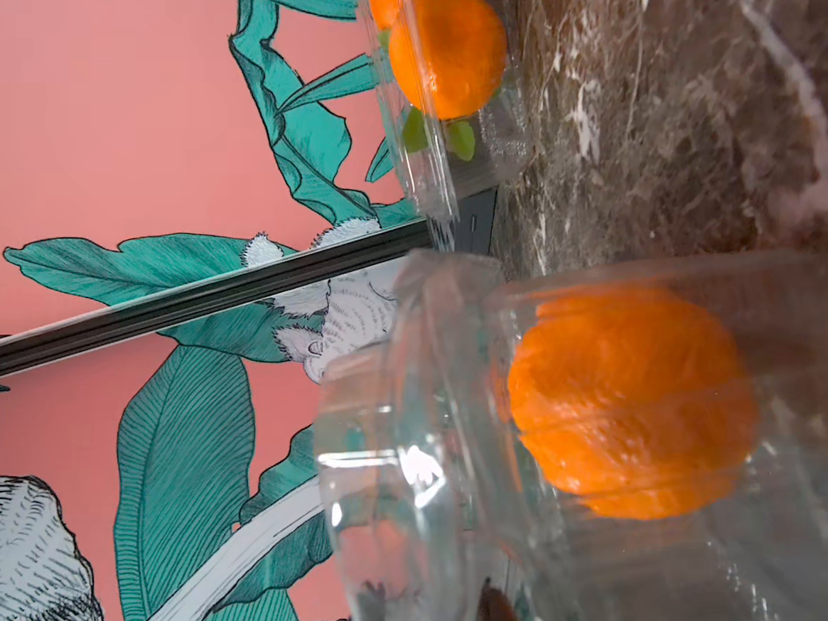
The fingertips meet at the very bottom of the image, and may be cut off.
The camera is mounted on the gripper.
The approach depth from the fingertips to the orange at <458, 26> is about 224 millimeters.
The approach depth from the fingertips to the container at <453, 150> is about 217 millimeters.
To center the container at <453, 150> on the tool axis, the gripper moves 13 millimeters to the right and 57 millimeters up.
In the photo, the orange at <458, 26> is found to the right of the gripper.
